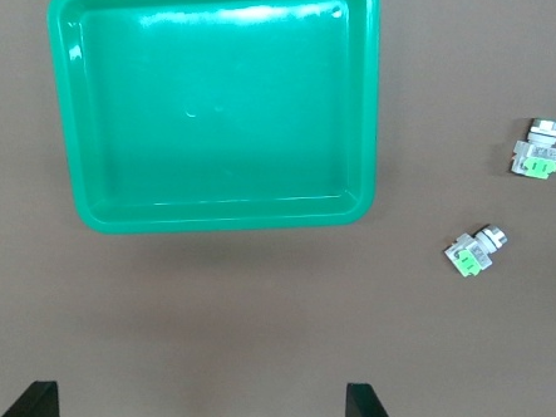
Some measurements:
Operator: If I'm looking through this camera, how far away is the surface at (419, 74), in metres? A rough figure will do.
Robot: Approx. 0.54 m
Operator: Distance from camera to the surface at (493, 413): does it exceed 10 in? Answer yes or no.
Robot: Yes
